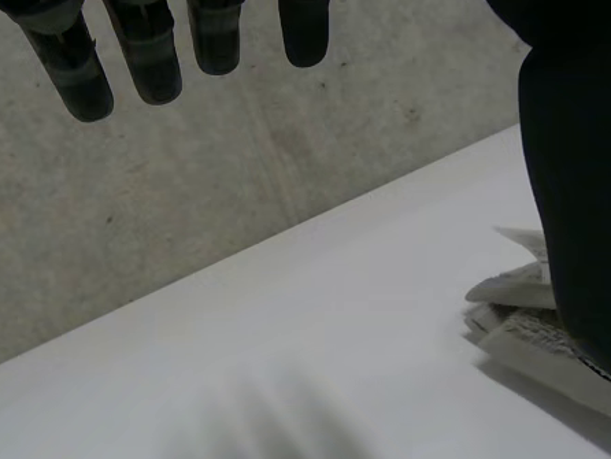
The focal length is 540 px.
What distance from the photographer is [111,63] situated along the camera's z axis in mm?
615

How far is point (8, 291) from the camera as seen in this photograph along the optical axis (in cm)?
60.7

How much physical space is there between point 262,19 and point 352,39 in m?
0.120

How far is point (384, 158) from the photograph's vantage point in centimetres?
74.5

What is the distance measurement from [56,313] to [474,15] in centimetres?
67.3

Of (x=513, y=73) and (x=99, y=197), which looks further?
(x=513, y=73)

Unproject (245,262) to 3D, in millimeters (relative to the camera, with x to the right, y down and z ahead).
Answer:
(-70, 40, 638)

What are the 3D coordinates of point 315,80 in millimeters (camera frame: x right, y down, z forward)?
(14, -189, 698)

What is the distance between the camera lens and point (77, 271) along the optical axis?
62.9 cm

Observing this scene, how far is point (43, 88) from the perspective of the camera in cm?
59.5

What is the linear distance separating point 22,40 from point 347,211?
1.318 feet

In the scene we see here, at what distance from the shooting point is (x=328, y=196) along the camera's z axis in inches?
28.51

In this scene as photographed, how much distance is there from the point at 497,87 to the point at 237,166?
1.335 ft

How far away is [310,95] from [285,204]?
14.3cm

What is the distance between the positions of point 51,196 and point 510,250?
1.599 ft

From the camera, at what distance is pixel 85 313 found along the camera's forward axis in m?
0.636

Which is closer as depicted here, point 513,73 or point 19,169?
point 19,169

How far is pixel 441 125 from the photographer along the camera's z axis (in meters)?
0.771

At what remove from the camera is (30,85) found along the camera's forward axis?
1.939 feet

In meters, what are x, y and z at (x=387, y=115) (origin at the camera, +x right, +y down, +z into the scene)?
(0.111, -0.153, 0.739)
